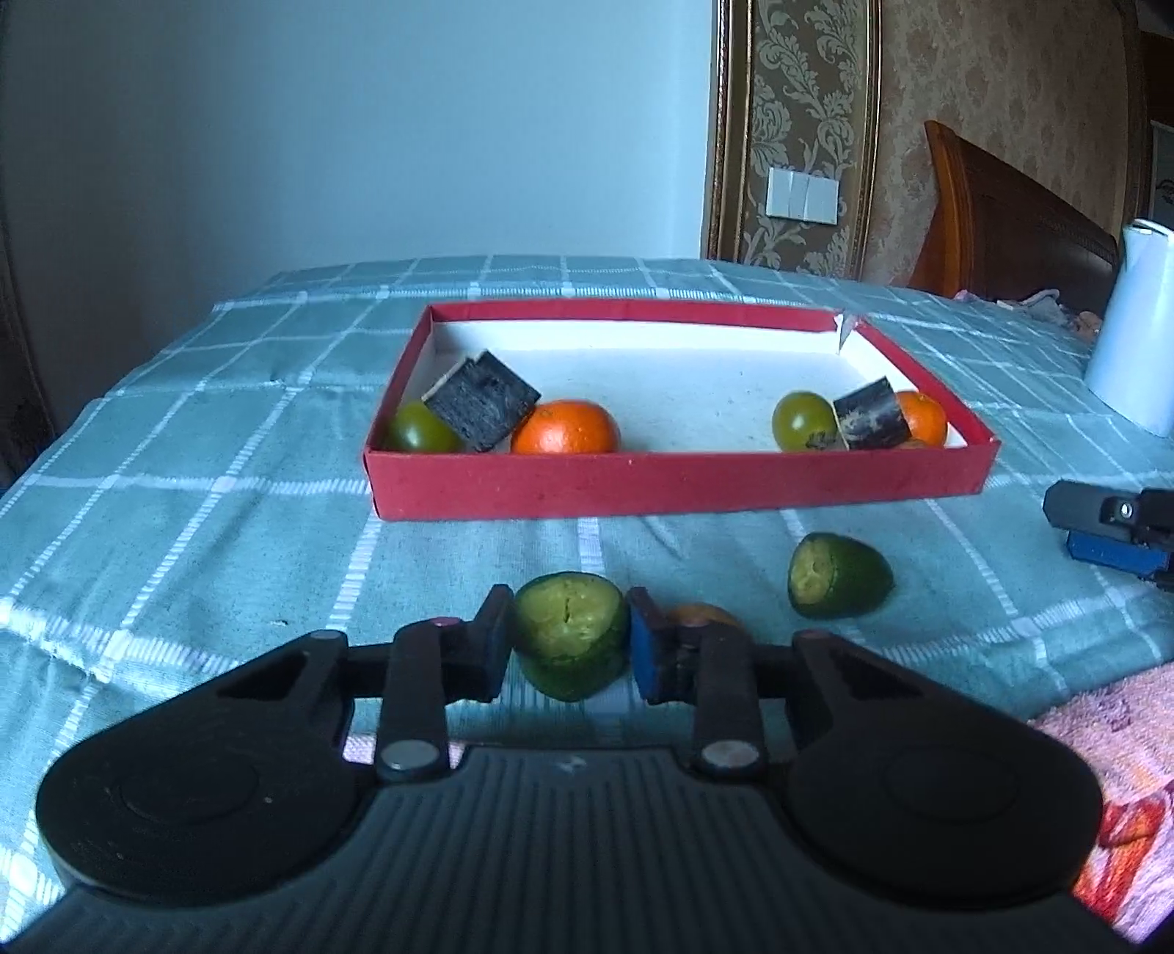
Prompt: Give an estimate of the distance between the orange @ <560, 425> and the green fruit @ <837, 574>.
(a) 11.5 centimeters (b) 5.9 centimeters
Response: (a) 11.5 centimeters

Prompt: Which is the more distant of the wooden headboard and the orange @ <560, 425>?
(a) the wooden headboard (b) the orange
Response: (a) the wooden headboard

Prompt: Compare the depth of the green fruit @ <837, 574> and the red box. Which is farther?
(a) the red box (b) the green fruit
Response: (a) the red box

